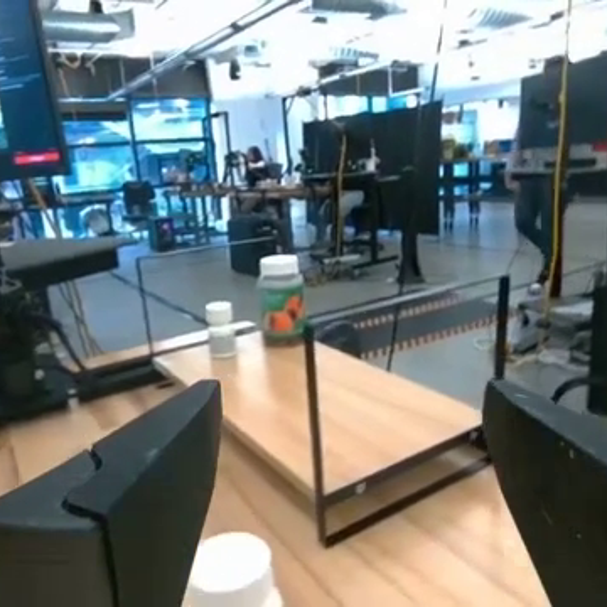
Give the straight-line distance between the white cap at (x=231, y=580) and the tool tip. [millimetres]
roughly 193 millimeters
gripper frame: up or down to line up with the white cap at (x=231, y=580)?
down
